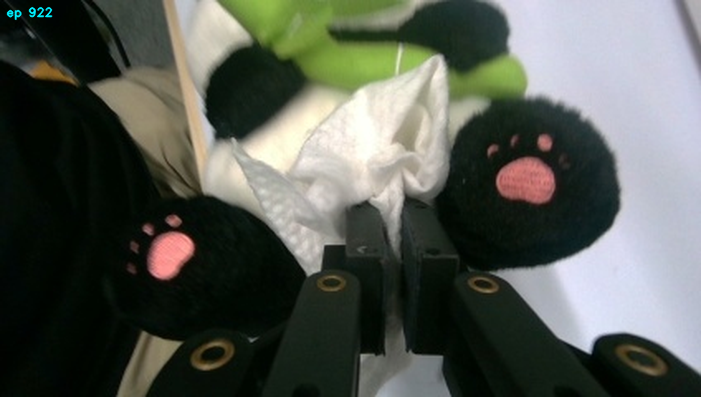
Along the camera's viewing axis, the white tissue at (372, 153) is 96 mm out.
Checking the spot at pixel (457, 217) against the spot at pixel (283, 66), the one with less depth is the spot at pixel (457, 217).
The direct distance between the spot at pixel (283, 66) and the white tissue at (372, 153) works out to 57 mm.
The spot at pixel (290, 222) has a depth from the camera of 101 mm.
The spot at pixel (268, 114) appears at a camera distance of 117 mm.
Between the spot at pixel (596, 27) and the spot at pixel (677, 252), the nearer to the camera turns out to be the spot at pixel (677, 252).
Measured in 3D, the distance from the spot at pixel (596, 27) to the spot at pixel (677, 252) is 166 mm.
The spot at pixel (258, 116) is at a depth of 118 mm.
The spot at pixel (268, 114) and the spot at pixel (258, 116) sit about 3 mm from each other.
